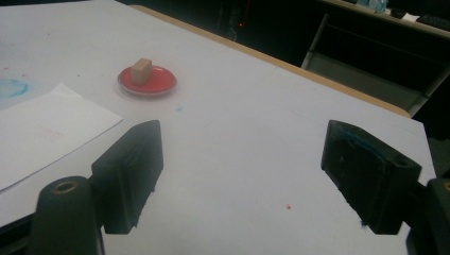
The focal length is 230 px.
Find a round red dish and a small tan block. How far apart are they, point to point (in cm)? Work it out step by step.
Round red dish: pixel (159, 84), depth ≈ 32.0 cm
Small tan block: pixel (141, 69), depth ≈ 29.6 cm
Gap across the image ≈ 2.2 cm
Depth gap = 32.0 − 29.6 = 2.4 cm
Total distance = √(gap across the image² + depth gap²) = √(2.2² + 2.4²) = 3.3 cm
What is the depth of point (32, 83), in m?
0.29
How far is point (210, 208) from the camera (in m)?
0.20
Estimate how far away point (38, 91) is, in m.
0.28
